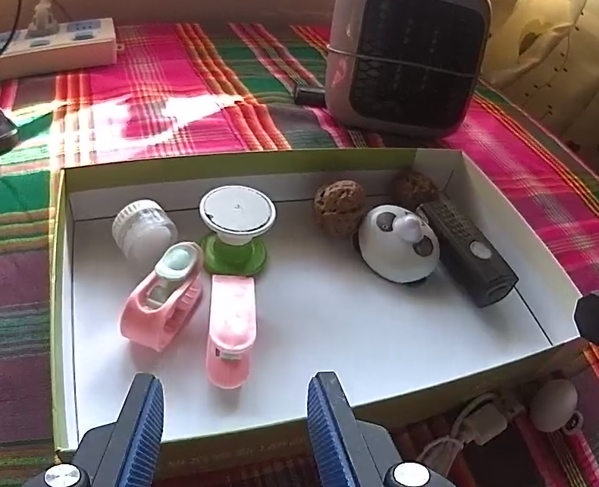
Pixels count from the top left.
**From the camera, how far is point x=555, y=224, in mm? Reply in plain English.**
Point x=555, y=224 appears at a camera distance of 321 mm.

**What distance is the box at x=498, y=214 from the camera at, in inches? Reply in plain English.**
The estimated depth of the box at x=498, y=214 from the camera is 10.3 in.

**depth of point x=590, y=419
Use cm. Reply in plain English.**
The z-distance from the camera to point x=590, y=419 is 19.9 cm.

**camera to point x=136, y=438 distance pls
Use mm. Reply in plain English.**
From the viewpoint of this photo, point x=136, y=438 is 87 mm away.

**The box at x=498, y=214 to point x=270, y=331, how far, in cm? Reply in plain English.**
The actual distance between the box at x=498, y=214 and point x=270, y=331 is close to 15.5 cm.

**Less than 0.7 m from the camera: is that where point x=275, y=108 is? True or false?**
True.

